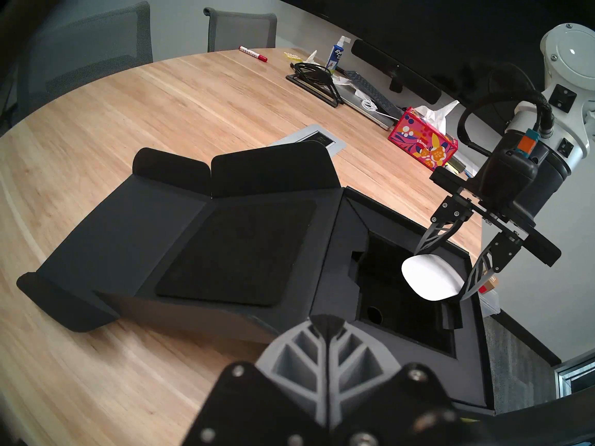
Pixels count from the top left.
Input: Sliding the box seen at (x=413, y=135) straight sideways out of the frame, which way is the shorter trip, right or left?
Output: right
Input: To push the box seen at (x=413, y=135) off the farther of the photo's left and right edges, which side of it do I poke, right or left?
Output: right
